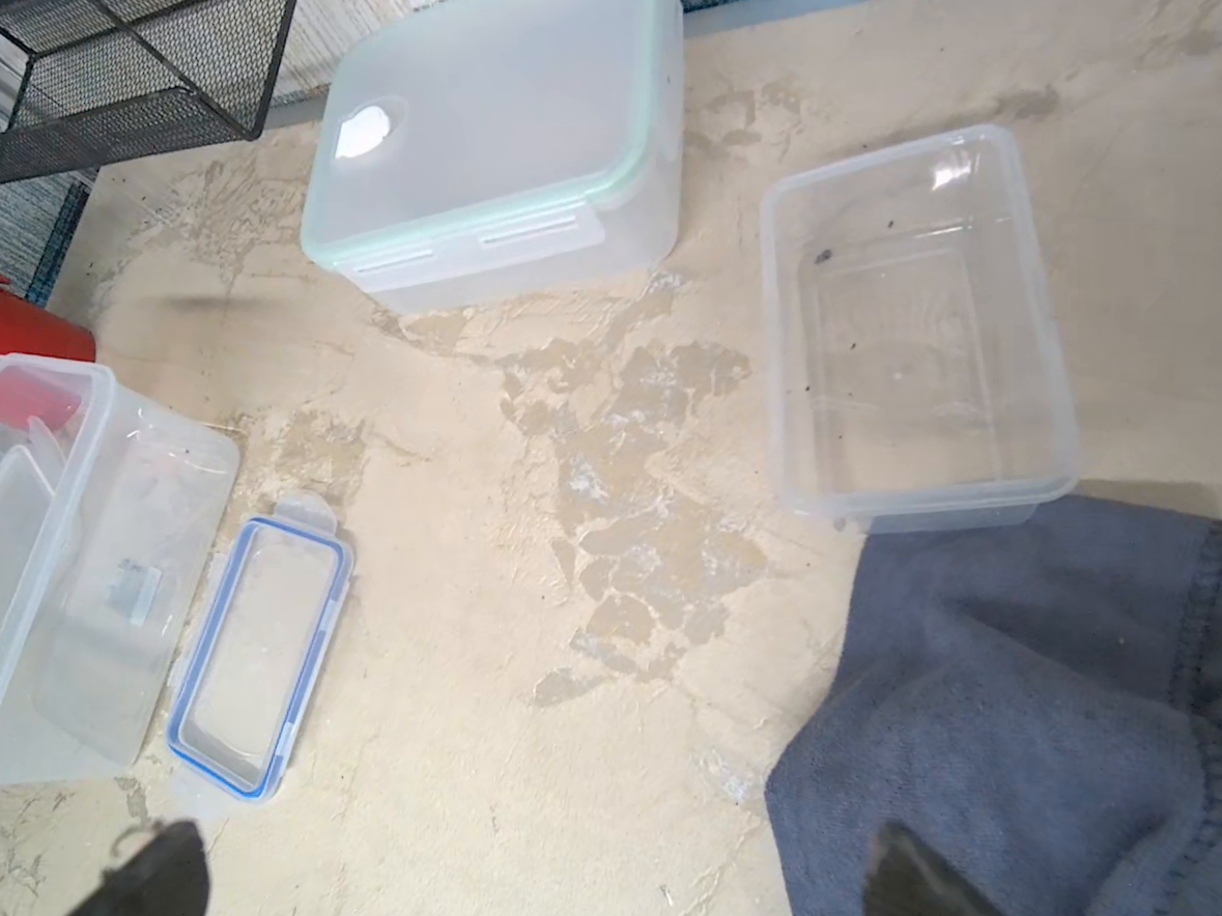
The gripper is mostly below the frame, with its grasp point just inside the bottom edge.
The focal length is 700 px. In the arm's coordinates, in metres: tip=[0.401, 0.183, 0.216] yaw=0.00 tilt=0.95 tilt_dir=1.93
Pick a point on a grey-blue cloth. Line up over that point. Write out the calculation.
Grey-blue cloth: pixel (1076, 713)
Where the gripper would land: (765, 828)
Gap right in the image ≈ 0.087 m
Gap up in the image ≈ 0.027 m
Image right, in the arm's axes = (cos(yaw), sin(yaw)) = (cos(0.00), sin(0.00)) = (1.000, 0.000)
Image up, in the arm's axes = (-sin(yaw), cos(yaw)) = (0.000, 1.000)
Move = gap right × image right + gap up × image up = 0.087 × (1.000, 0.000) + 0.027 × (0.000, 1.000) = (0.087, 0.027) m
Target = tip + move = (0.401, 0.183) + (0.087, 0.027) = (0.488, 0.210) m
Length of the move = √(0.087² + 0.027²) = 0.091 m
Lined up before moving (within 0.02 m)? 0.091 ≥ 0.02, so no
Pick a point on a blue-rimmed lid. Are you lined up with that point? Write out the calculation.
Blue-rimmed lid: pixel (267, 631)
Where the gripper would land: (765, 828)
Gap right in the image ≈ -0.270 m
Gap up in the image ≈ 0.089 m
Image right, in the arm's axes = (cos(yaw), sin(yaw)) = (cos(0.00), sin(0.00)) = (1.000, 0.000)
Image up, in the arm's axes = (-sin(yaw), cos(yaw)) = (0.000, 1.000)
Move = gap right × image right + gap up × image up = -0.270 × (1.000, 0.000) + 0.089 × (0.000, 1.000) = (-0.270, 0.089) m
Target = tip + move = (0.401, 0.183) + (-0.270, 0.089) = (0.131, 0.272) m
Length of the move = √((-0.270)² + 0.089²) = 0.284 m
Lined up (within 0.02 m)? 0.284 ≥ 0.02, so no
